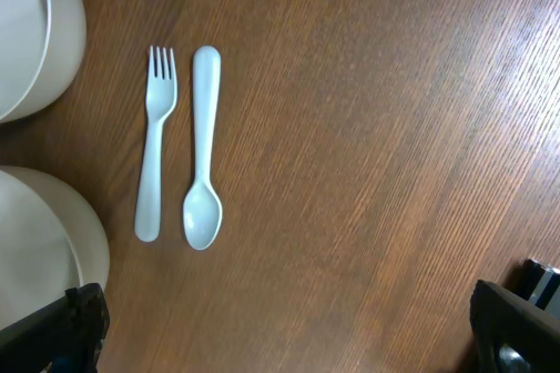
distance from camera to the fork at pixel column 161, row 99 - 288 millimeters
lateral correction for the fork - 96 millimeters to the left
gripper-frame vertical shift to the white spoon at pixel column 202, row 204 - 76 millimeters down
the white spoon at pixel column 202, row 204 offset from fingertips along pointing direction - 185 millimeters
